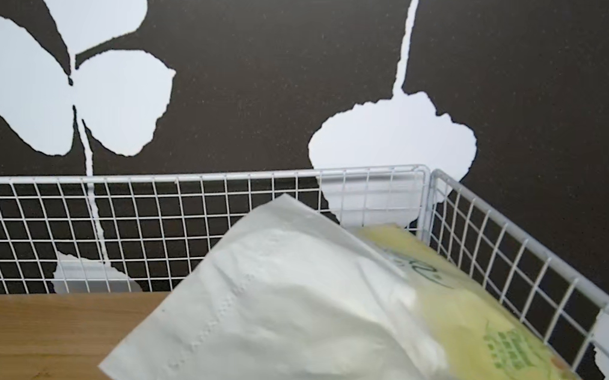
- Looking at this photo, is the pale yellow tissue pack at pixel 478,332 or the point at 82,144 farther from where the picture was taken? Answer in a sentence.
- For the pale yellow tissue pack at pixel 478,332 versus the point at 82,144, the deeper object is the point at 82,144.
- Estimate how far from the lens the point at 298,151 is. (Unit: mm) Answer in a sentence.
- In camera coordinates, the point at 298,151 has a depth of 283mm.
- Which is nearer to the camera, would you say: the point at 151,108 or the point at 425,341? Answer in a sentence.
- For the point at 151,108 versus the point at 425,341, closer to the camera is the point at 425,341.
